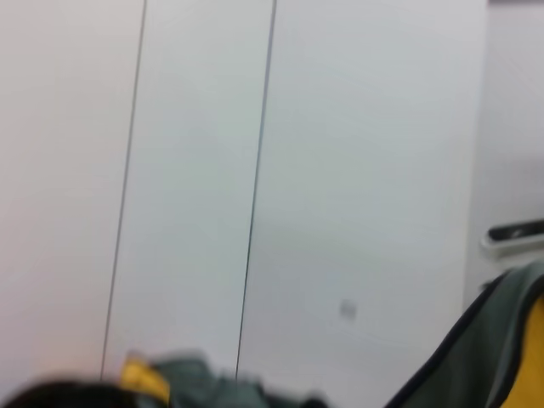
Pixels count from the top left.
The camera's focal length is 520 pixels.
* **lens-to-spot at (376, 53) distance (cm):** 94
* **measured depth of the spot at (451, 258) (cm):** 91
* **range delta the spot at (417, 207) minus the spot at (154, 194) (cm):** 23
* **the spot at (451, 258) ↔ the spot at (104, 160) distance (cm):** 61
